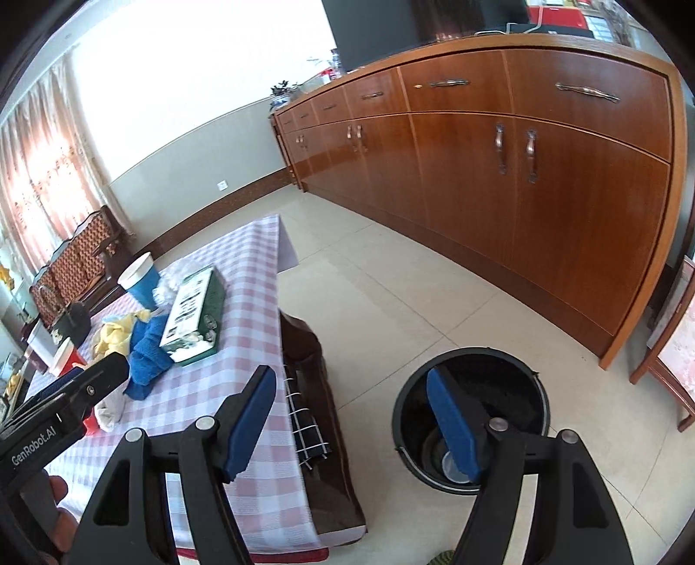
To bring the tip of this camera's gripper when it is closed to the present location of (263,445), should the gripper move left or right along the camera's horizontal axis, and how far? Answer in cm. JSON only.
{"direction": "left", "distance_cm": 6.8}

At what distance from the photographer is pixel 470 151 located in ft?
1.971

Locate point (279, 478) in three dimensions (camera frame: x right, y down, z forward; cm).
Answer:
(-5.1, 12.8, 15.6)

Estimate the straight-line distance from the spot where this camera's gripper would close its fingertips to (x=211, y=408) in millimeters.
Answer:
145

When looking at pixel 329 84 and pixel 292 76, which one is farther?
pixel 292 76

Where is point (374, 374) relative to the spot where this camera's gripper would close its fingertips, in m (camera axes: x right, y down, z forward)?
(0.064, 0.171, 0.584)

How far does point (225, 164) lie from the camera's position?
2159 millimetres

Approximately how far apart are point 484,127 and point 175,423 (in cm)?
80.7

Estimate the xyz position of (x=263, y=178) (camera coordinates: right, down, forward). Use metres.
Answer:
(-0.888, -1.222, 2.411)

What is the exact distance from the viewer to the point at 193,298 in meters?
0.261

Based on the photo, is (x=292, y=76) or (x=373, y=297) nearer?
(x=373, y=297)

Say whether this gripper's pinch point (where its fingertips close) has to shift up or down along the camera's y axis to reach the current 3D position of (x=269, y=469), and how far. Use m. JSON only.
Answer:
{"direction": "down", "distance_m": 0.088}

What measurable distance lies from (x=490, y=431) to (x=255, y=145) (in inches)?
110.47

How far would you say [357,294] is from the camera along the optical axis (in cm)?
98.7

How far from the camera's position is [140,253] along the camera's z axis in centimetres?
212.3

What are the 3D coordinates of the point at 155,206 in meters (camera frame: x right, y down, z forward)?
(-1.928, -0.918, 2.006)

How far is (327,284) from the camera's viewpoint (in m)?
1.084

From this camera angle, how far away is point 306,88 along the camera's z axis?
5.816ft

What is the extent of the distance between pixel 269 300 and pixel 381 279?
719 millimetres

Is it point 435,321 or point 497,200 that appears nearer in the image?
point 497,200

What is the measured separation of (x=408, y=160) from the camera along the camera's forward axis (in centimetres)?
85.4

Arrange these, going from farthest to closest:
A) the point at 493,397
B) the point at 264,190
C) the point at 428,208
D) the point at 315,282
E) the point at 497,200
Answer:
1. the point at 264,190
2. the point at 315,282
3. the point at 428,208
4. the point at 497,200
5. the point at 493,397

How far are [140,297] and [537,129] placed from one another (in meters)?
0.823

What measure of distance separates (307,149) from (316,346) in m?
1.463

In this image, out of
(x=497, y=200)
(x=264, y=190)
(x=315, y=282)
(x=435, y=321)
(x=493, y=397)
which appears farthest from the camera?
(x=264, y=190)

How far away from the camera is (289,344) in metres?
0.638

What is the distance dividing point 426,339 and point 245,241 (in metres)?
0.559
